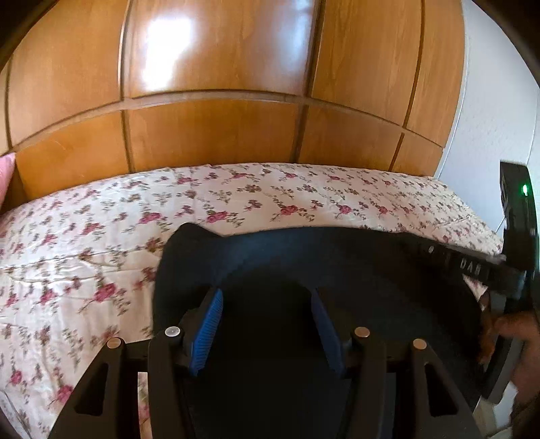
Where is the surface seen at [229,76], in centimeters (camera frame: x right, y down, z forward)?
(-7.5, -31.0, 32.0)

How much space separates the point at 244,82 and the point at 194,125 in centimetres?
13.5

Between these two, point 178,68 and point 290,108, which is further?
point 290,108

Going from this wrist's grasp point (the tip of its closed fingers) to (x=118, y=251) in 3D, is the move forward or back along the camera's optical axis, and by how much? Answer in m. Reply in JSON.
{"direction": "forward", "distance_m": 0.062}

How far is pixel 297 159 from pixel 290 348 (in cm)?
46.8

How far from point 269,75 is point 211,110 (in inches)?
5.64

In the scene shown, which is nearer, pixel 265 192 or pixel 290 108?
pixel 265 192

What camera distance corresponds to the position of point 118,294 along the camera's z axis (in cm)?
15.4

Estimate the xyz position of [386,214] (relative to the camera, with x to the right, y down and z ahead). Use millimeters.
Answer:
(227, -35, 343)

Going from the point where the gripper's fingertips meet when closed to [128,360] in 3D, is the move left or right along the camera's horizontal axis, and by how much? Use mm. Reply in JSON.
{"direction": "left", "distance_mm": 54}

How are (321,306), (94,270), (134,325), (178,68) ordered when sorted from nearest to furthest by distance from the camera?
1. (321,306)
2. (134,325)
3. (94,270)
4. (178,68)

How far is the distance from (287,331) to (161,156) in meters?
0.424

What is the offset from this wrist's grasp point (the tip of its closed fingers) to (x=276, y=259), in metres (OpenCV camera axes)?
(0.007, -0.015, 0.018)

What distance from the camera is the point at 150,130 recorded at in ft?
1.112

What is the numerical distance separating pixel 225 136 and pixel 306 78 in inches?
8.98

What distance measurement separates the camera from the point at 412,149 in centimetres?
58.8

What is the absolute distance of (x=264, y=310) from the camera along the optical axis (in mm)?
123

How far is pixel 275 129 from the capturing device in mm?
427

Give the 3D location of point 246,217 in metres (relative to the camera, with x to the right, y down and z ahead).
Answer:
(-0.028, -0.020, 0.270)

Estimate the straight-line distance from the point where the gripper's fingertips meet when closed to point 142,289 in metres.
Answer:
0.123

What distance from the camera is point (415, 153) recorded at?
0.605 m

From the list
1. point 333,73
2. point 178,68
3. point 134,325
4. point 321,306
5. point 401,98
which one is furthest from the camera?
point 401,98

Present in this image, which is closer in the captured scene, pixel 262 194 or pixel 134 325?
pixel 134 325

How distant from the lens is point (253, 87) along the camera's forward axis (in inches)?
13.77

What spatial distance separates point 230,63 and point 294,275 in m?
0.407

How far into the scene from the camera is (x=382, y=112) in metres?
0.460

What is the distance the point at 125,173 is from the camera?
37.1 cm
